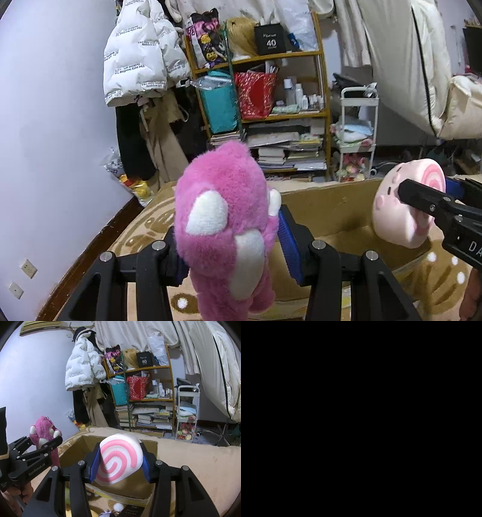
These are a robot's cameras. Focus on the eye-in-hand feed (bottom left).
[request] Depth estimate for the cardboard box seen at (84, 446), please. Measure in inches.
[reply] Approximately 12.1 inches
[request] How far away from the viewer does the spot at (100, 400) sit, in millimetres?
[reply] Approximately 1177 millimetres
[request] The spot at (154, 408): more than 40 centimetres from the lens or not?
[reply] Yes
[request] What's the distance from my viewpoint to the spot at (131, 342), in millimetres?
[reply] Approximately 821 millimetres
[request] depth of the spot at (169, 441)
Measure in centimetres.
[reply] Approximately 34.7 centimetres
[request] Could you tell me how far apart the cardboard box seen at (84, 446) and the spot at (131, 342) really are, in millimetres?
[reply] Approximately 1201 millimetres
